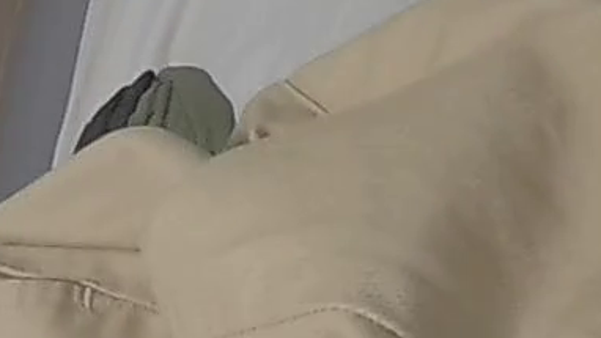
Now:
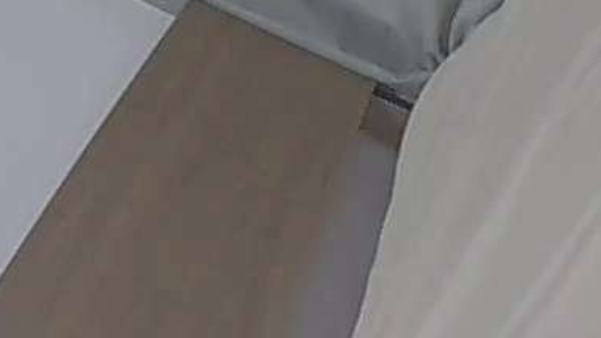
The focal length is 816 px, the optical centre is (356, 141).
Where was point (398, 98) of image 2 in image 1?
out of view
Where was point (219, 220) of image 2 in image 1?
out of view
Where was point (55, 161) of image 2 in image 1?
out of view
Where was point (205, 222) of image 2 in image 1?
out of view
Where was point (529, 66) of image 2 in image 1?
out of view
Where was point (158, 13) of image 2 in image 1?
out of view
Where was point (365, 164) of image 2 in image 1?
out of view
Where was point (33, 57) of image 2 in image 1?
out of view
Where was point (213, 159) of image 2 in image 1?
out of view
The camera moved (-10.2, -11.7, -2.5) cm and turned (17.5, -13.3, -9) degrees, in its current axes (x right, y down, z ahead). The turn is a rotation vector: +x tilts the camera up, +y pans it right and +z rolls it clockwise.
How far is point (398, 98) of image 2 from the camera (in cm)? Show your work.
Match in image 1: out of view, so can't triangulate
Depth by eye: about 156.8 cm
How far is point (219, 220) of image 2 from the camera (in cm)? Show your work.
Match in image 1: out of view, so can't triangulate
Depth by eye: about 128.1 cm
